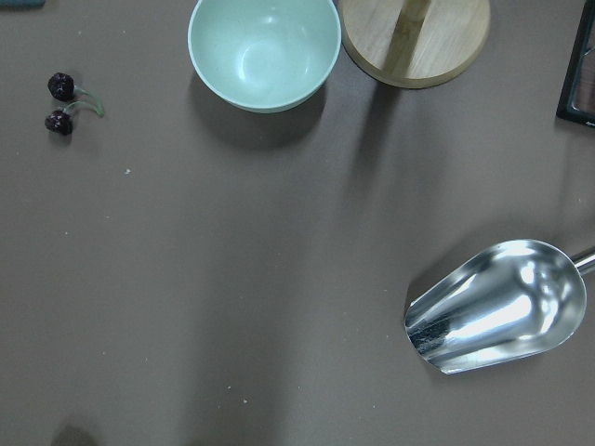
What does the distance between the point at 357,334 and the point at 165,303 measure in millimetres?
183

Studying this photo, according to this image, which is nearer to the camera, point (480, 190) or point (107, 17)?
point (480, 190)

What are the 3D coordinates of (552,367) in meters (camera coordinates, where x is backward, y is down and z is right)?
(-0.392, 0.134, 0.232)

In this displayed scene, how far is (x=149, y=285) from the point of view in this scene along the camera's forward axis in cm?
41.0

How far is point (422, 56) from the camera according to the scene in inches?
16.39

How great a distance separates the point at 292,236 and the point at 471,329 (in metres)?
0.182

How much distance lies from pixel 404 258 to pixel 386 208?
0.051 metres

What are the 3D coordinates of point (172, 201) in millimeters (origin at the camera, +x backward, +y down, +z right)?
(-419, -20, -123)

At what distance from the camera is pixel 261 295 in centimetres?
40.7

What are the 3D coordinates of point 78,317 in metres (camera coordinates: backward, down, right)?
(-0.409, 0.091, -0.210)

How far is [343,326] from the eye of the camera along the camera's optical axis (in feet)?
1.316

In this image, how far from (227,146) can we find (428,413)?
314mm

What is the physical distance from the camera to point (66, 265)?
41.5 cm

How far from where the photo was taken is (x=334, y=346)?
40.0 centimetres

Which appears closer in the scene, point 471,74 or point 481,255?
point 481,255

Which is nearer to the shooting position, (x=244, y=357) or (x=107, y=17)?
(x=244, y=357)

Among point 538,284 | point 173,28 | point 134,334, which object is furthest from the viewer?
point 173,28

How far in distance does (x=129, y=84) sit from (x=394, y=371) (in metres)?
0.380

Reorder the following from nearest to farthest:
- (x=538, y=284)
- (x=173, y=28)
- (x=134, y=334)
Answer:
(x=538, y=284)
(x=134, y=334)
(x=173, y=28)

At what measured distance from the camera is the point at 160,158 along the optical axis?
0.424 m

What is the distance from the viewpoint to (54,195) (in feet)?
1.387

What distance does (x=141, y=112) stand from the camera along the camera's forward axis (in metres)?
0.429

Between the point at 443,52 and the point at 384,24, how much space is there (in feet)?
0.210
